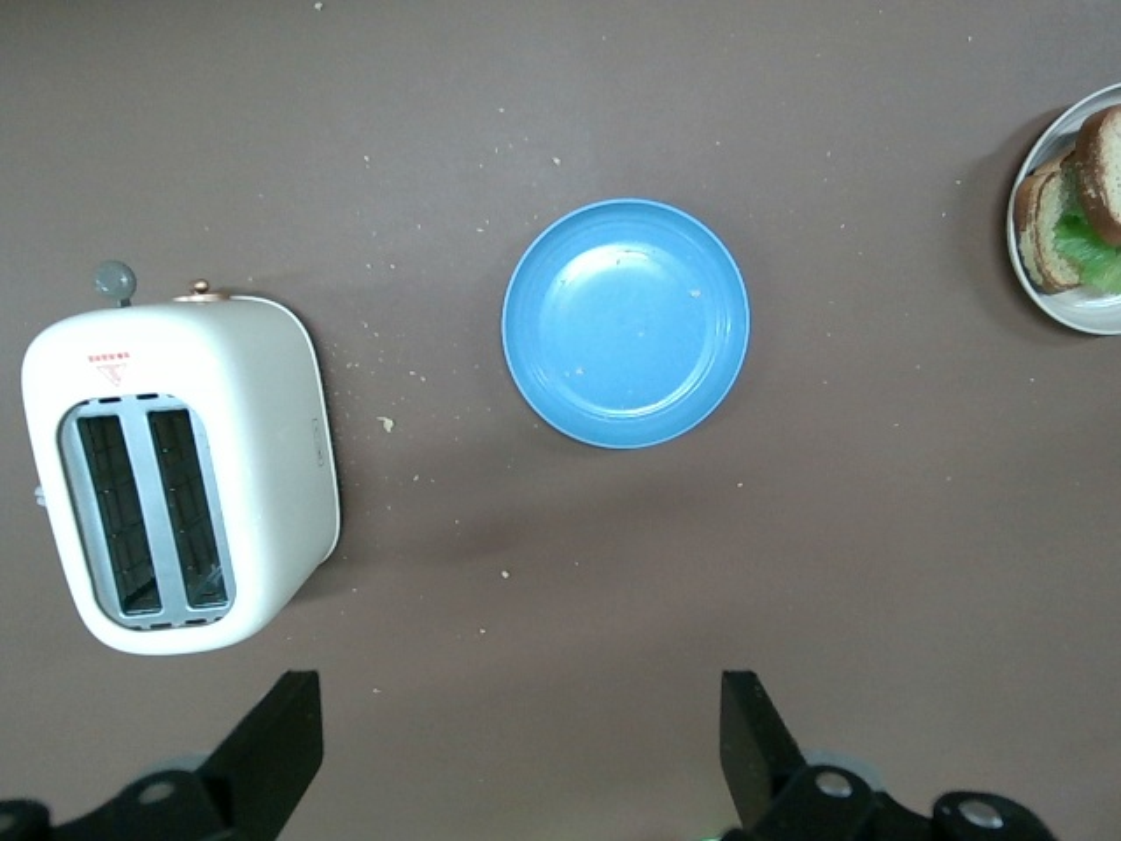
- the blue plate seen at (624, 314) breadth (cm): 19.7
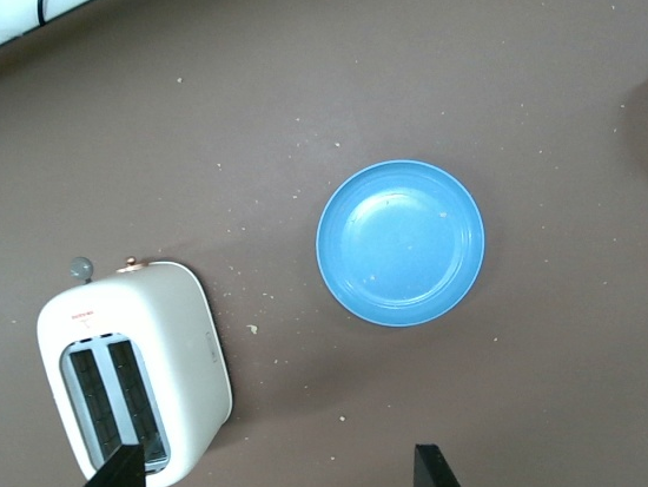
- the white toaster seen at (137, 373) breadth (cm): 18.9
